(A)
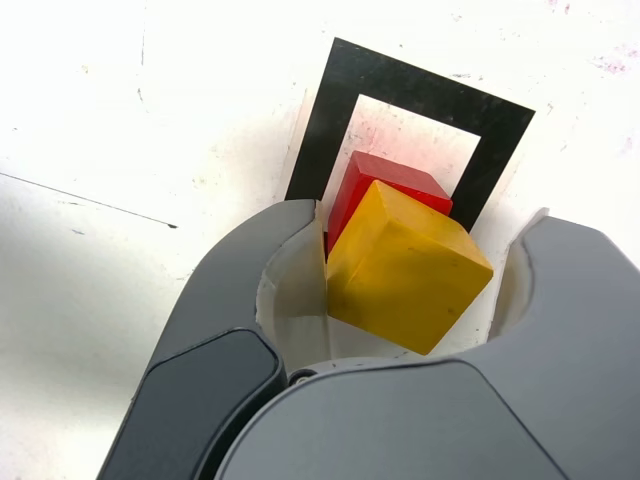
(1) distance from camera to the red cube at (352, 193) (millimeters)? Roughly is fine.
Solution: 157
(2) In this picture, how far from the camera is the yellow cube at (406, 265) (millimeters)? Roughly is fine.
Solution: 121
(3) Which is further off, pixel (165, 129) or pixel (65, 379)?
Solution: pixel (65, 379)
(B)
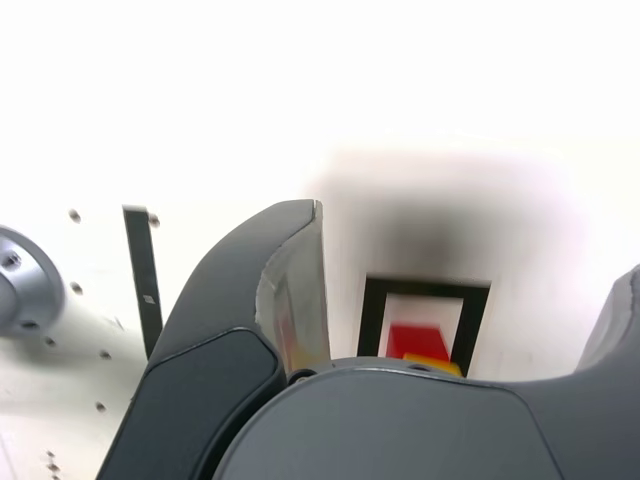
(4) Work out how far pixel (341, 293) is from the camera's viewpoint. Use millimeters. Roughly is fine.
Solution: 316
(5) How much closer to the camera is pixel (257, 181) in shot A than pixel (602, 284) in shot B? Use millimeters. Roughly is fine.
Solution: 103
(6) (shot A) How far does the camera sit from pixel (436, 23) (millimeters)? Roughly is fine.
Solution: 163
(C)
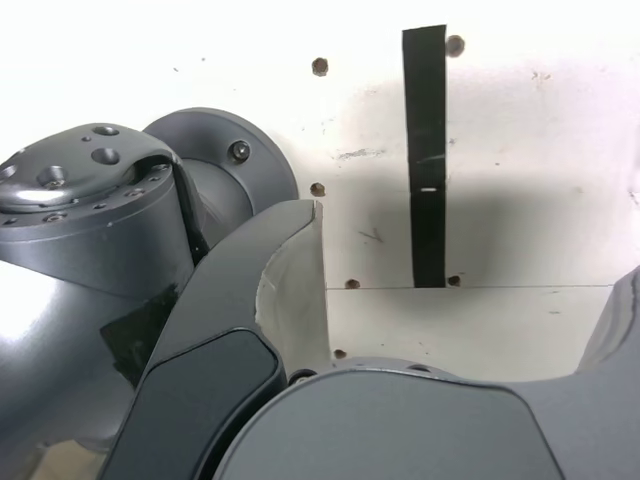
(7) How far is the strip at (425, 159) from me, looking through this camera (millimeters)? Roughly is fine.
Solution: 210
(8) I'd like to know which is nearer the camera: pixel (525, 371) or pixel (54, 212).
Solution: pixel (54, 212)
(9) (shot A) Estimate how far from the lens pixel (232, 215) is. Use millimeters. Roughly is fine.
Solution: 204
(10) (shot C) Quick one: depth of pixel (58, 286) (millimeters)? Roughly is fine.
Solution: 113
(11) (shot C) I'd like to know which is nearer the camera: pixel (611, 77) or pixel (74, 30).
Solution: pixel (611, 77)
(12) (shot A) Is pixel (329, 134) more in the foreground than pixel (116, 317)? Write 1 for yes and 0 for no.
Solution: 1
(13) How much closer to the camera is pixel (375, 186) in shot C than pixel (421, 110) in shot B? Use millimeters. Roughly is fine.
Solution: 36
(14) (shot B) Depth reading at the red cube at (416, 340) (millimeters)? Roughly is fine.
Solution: 308
